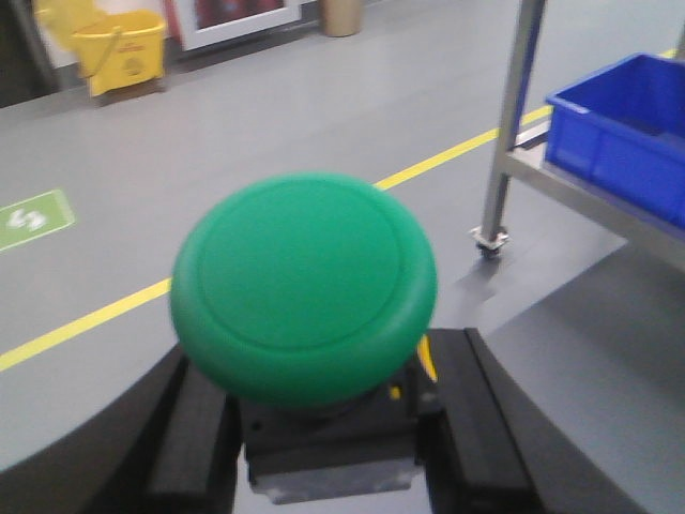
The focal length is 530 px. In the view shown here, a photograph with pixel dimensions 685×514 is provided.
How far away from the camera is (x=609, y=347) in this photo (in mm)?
1305

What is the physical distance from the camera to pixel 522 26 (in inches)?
42.76

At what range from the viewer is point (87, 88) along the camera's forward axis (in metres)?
2.871

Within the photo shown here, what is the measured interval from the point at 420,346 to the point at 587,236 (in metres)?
1.714

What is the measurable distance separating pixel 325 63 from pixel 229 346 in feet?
9.782

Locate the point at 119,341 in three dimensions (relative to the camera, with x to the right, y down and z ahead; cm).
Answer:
(-56.7, 29.5, 145.5)

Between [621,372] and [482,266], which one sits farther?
[482,266]

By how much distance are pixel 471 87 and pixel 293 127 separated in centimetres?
88.4

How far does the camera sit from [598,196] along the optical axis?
112.4cm

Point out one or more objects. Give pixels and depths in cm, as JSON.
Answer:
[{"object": "green button", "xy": [305, 281], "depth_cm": 8.2}]

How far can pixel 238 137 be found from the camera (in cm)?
231.9

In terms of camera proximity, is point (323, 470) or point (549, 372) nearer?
point (323, 470)

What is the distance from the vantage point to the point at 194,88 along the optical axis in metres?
2.768

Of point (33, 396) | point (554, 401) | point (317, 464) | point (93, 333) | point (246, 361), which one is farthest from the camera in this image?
point (93, 333)

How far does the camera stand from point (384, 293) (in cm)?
8.1

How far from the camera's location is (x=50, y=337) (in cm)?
148.8

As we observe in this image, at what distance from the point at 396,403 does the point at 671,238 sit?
3.657 feet

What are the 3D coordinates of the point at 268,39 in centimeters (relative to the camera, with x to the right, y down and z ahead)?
(-36.5, -118.8, 326.4)
